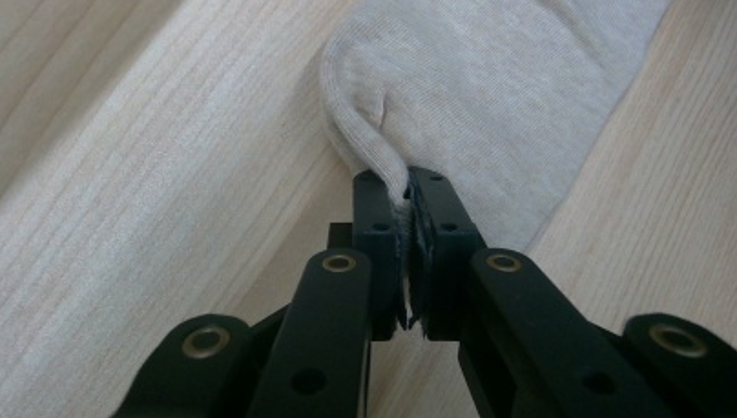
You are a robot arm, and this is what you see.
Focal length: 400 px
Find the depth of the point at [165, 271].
10.3 centimetres
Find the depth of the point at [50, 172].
10.3 centimetres
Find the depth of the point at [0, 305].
9.7 centimetres
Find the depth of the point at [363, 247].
7.9 centimetres
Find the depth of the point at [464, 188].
11.7 centimetres
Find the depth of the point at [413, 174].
10.0 centimetres
